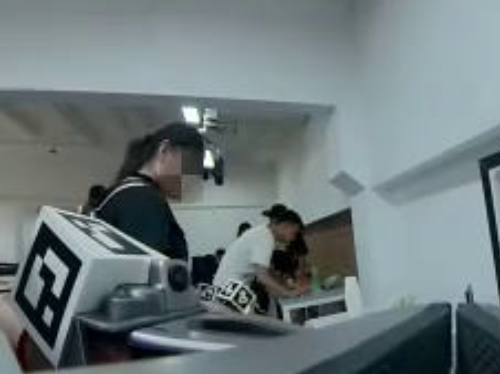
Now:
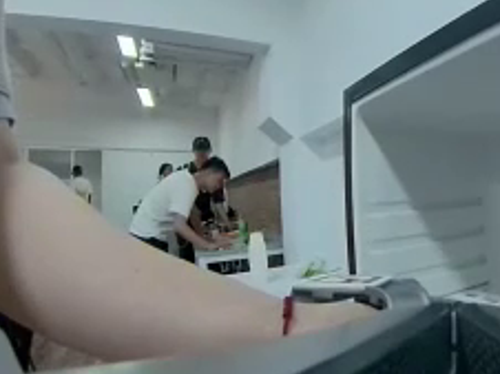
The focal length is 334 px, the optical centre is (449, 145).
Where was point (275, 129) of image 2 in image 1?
[347, 182]
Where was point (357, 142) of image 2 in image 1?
[497, 197]
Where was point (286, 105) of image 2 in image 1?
[357, 160]
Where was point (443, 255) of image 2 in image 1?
out of view
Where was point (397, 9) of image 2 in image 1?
[459, 70]
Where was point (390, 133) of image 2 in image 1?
out of view
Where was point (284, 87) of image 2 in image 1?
[355, 144]
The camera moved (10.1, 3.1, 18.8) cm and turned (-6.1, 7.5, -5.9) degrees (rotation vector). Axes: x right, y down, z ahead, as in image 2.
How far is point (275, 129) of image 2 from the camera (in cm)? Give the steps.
Same point in image 1: (347, 182)
Lens distortion: too large to triangulate
Depth ≈ 212.4 cm
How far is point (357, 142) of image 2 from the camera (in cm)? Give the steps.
Same point in image 1: (497, 197)
Lens distortion: small
Without the rotation = (497, 197) rotated by (6.1, -7.5, 5.9) degrees = (449, 163)
Disparity in x = 449 - 357 = 92 px
Pixels from centre = 449 - 449 = 0 px
Depth = (focal length * move right - pixels from centre * move ahead) / disparity = (334 * 10.1 - 0 * 18.8) / 92 = (3373.4 - 0) / 92 = 3373.4 / 92 = 36.7 cm
